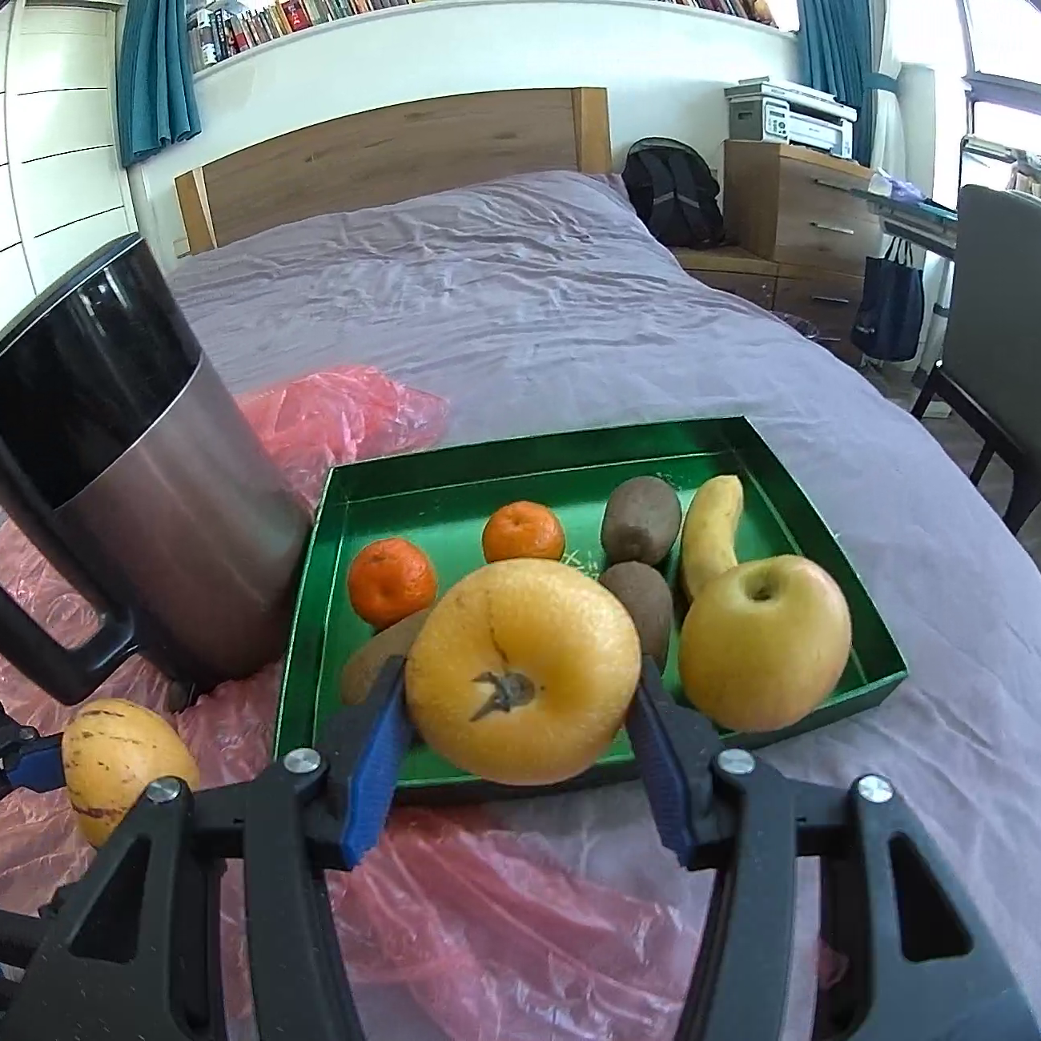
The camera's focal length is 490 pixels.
Find the true width of the plain yellow fruit at <521, 673>. Round it. Tell me briefly.
About 0.05 m across.
For this image, determine the depth of the wooden headboard at <379, 157>. Round it. Tell me briefly.
Close to 1.23 m.
